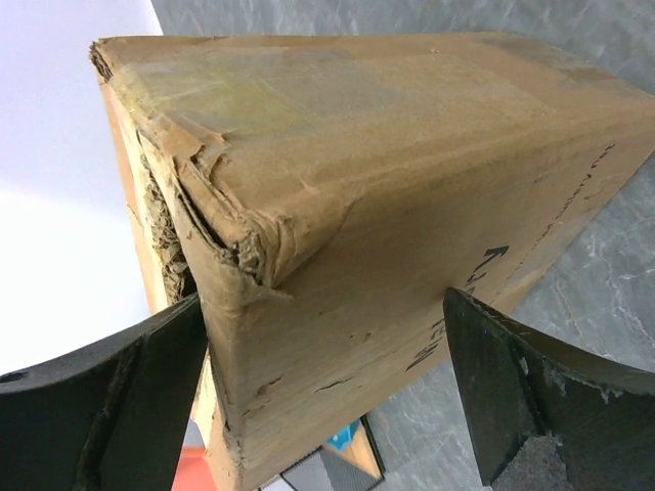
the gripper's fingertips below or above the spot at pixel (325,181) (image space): below
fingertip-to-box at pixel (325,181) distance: 72 millimeters
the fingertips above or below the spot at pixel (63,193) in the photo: below
